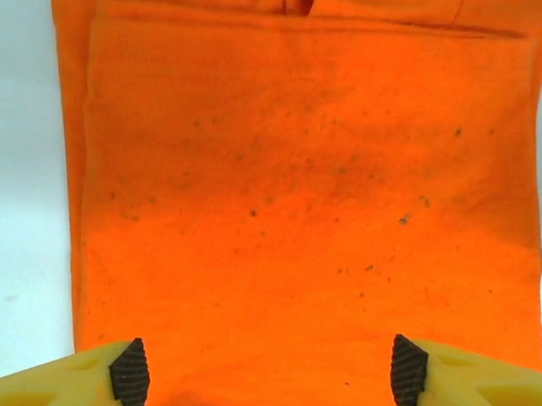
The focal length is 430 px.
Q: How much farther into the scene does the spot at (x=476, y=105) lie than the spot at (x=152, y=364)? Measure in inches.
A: 1.6
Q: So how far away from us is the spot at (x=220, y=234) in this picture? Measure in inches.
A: 7.7
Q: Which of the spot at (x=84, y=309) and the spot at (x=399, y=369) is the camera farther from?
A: spot at (x=84, y=309)
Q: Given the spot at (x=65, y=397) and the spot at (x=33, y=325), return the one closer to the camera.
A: spot at (x=65, y=397)
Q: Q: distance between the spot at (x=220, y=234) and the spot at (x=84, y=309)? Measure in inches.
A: 2.7
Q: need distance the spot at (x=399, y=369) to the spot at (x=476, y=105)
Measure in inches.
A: 7.3
